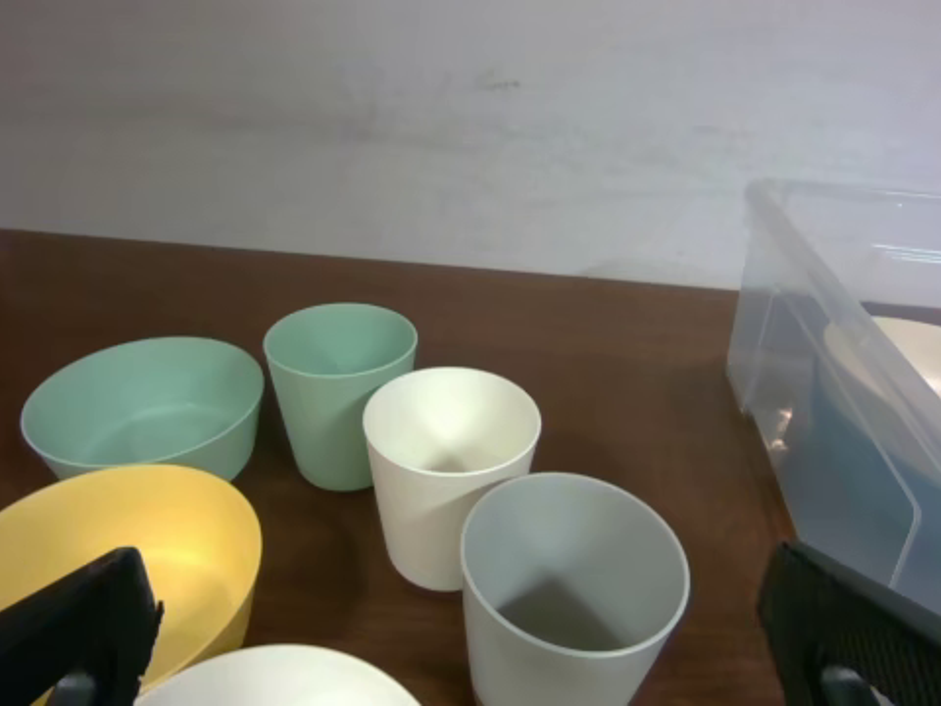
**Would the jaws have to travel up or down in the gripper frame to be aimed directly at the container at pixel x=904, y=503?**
The gripper should go down.

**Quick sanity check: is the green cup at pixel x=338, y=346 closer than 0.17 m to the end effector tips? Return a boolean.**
false

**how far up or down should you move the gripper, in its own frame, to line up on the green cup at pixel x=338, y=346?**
You'd move 0.087 m down.

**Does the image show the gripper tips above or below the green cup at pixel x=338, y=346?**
The gripper tips appear below the green cup at pixel x=338, y=346 in the image.

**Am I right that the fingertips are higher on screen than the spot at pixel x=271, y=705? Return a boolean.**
True.

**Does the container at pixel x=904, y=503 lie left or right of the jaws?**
Hmm, right.

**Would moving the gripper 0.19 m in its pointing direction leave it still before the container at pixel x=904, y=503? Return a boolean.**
false

